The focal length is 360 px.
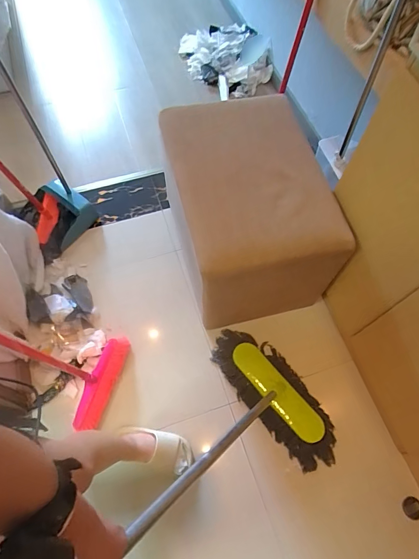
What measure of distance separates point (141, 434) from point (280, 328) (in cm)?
58.6

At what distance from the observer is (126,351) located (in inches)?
47.59

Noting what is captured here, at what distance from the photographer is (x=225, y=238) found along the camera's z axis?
3.282 feet

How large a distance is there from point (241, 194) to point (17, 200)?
94.5cm

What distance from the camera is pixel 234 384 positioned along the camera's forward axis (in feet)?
3.868

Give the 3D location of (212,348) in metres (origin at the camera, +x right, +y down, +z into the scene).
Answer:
(0.010, 0.237, 1.239)

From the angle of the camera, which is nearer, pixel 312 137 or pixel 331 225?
pixel 331 225

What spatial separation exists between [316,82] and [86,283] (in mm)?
1197

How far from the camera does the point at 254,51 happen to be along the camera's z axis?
1.839 metres

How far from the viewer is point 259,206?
3.299ft

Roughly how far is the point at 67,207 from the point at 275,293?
845 mm

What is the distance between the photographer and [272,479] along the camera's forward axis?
3.627ft

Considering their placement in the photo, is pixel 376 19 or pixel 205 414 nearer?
pixel 376 19

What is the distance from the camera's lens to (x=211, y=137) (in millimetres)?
1154

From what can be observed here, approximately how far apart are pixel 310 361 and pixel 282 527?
1.664ft

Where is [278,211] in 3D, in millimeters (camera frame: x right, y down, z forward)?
(188, -185, 981)

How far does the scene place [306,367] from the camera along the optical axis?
4.130 ft

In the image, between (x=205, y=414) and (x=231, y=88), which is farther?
(x=231, y=88)

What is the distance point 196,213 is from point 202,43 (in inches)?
54.85

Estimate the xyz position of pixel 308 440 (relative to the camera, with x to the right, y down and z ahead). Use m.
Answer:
(0.302, 0.493, 1.102)

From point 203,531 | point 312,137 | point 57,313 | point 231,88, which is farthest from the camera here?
point 231,88

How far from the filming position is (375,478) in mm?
1110

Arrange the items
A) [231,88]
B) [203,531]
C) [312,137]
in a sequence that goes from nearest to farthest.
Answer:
[203,531], [312,137], [231,88]
